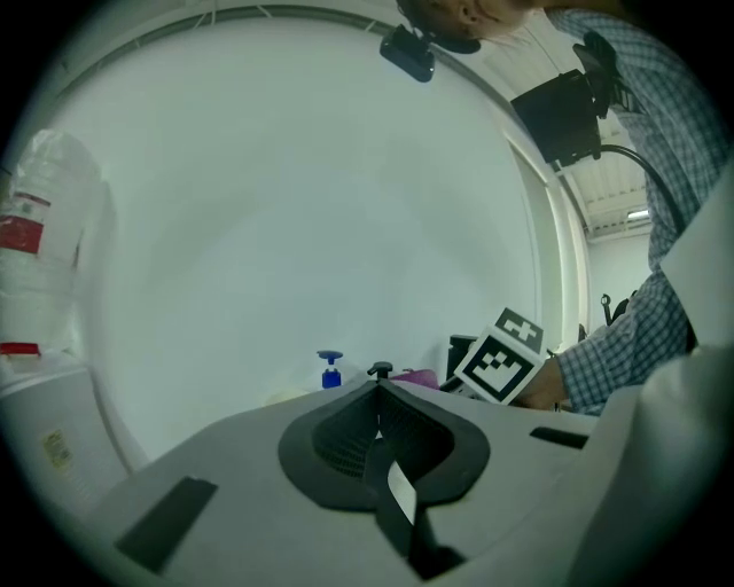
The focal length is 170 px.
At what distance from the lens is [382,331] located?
0.340 metres

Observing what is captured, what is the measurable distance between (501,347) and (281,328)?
0.308 meters

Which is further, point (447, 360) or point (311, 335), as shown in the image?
point (447, 360)

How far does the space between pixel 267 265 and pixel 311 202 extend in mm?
145

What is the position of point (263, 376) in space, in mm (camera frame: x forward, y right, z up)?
(259, -186, -147)

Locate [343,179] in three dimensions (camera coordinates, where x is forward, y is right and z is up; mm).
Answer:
(324, -54, 239)

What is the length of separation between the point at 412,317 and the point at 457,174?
1.501 feet

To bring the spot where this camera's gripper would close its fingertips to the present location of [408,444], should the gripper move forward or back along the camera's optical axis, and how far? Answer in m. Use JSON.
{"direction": "back", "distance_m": 0.039}

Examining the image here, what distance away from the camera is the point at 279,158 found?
0.281 metres

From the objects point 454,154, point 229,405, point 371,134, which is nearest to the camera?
point 229,405

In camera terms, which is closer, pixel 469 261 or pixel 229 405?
pixel 229 405

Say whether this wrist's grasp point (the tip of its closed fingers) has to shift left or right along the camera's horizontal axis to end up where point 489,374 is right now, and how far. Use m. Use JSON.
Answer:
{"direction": "right", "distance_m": 0.107}

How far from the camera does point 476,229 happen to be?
0.449 m

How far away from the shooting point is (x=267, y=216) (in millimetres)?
275

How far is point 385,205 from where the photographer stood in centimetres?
35.4

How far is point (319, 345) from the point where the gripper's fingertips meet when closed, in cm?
21.5

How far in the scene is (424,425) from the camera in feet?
0.203

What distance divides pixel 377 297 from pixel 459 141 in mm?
646

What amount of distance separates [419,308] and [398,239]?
0.521 feet

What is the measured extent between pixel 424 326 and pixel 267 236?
0.366 meters

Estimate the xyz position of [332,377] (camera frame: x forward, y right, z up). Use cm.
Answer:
(25.4, -5.9, -13.4)

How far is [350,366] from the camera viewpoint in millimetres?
313

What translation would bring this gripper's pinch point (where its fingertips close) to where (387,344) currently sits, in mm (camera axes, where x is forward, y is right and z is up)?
(232, 28, -52)

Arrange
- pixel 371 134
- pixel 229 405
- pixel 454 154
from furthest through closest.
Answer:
pixel 454 154
pixel 371 134
pixel 229 405

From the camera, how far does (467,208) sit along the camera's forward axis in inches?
17.33

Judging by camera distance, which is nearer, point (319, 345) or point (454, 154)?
point (319, 345)

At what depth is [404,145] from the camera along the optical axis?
381 millimetres
